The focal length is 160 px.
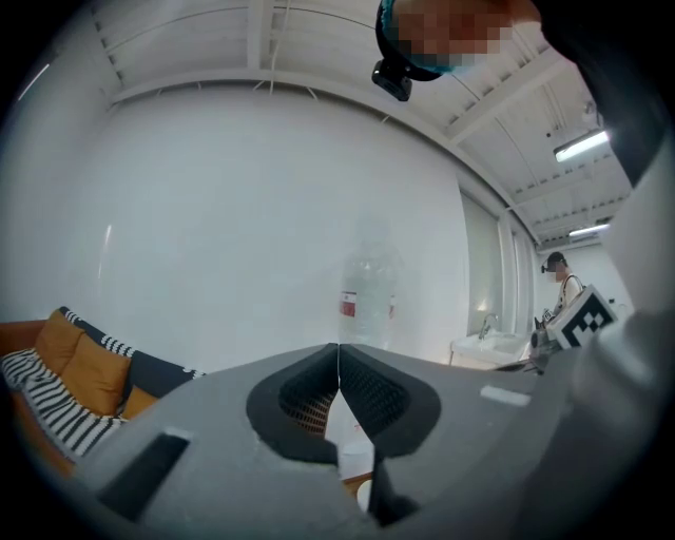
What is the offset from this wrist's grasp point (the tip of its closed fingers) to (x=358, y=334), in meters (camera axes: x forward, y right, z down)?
(0.490, 0.074, 0.218)

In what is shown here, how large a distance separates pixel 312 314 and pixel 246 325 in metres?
0.33

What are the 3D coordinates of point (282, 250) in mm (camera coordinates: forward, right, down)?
(783, -280, -82)

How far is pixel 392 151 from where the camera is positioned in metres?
1.12

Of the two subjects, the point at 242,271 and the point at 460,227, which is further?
the point at 460,227

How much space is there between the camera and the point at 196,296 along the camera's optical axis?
0.63 meters

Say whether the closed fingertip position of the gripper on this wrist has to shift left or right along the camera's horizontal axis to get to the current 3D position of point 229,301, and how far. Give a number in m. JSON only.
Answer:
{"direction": "left", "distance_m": 0.529}

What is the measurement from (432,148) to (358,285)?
1.83 metres

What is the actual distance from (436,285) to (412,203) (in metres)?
0.64

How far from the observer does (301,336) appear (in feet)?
2.47

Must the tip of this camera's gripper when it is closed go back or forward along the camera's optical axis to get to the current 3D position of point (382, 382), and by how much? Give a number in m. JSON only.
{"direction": "back", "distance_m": 0.043}

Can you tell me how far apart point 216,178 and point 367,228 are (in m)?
0.94

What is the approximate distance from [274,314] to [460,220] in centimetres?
175.9

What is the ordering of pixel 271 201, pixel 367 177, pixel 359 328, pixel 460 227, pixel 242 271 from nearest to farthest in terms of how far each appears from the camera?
pixel 359 328 < pixel 242 271 < pixel 271 201 < pixel 367 177 < pixel 460 227

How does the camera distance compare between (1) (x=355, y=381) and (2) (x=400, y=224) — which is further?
(2) (x=400, y=224)

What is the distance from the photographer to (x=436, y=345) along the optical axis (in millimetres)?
1012

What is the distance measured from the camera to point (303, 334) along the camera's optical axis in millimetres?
757

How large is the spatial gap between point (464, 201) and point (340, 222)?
192.2 centimetres

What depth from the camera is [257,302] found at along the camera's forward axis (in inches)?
28.23

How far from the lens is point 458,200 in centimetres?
135.6

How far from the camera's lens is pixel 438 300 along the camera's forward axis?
1.06m

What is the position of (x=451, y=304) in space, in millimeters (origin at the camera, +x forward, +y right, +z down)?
(1115, 929, 306)

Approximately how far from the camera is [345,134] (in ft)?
3.30

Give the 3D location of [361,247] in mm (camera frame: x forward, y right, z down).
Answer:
(911, 138, -112)

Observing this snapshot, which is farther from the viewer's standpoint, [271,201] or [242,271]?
[271,201]

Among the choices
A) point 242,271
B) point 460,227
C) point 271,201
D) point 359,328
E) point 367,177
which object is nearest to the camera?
point 359,328

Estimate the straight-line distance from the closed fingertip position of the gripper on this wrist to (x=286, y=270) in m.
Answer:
0.72
